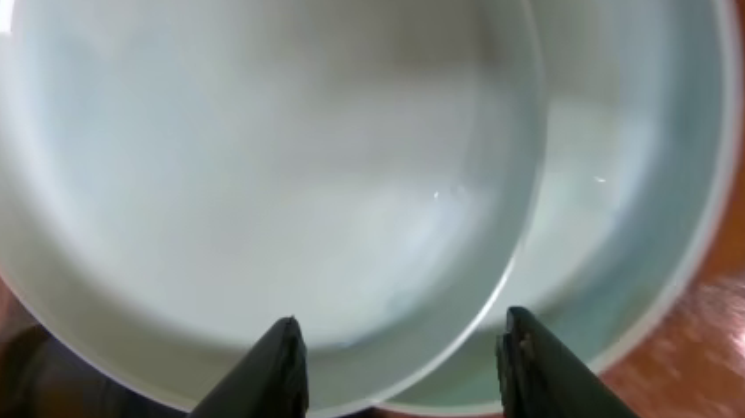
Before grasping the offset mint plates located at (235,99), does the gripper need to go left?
yep
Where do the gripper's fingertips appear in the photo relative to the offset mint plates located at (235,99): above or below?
below
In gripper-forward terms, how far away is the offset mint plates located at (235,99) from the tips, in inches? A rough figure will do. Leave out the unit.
3
